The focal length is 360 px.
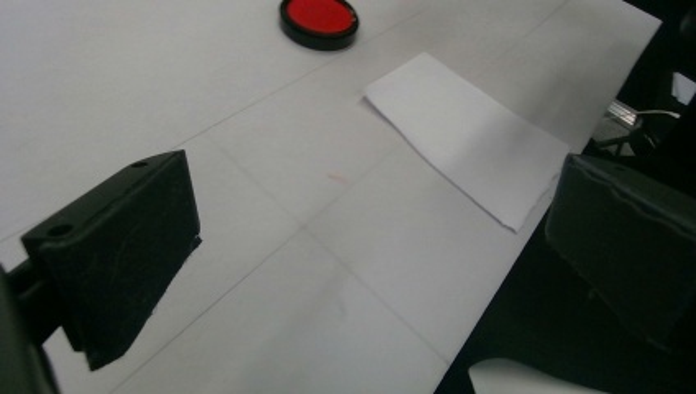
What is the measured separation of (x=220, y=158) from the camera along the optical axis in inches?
8.65

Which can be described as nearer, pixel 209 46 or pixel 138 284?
pixel 138 284

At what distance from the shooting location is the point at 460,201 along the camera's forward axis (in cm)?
24.1

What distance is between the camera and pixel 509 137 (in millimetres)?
285

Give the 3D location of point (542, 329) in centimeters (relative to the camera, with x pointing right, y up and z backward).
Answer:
(12.0, -8.1, -21.8)

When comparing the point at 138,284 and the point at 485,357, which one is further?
the point at 485,357

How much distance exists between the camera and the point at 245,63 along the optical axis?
269 millimetres

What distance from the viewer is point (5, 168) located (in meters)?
0.19

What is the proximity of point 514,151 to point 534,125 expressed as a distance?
4.2cm

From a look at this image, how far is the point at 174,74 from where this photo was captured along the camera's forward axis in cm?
24.8

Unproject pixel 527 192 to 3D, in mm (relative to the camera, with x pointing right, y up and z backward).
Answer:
(130, 3, -257)

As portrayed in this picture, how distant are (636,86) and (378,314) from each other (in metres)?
1.21

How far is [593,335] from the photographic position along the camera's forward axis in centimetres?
21.8

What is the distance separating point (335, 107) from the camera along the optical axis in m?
0.26

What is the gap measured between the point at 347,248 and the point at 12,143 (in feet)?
0.64

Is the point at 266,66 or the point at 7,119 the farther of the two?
the point at 266,66

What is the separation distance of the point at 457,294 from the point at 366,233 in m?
0.06

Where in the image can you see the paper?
[468, 137]
